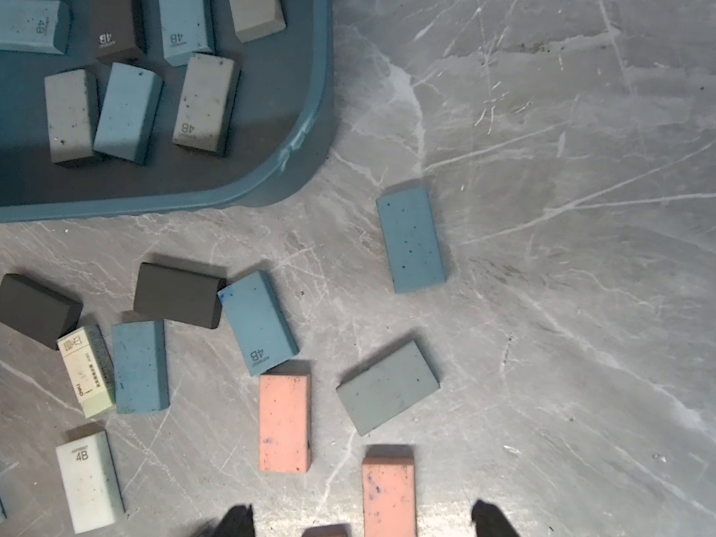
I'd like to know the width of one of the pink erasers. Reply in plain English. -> Looks like 0.025 meters.
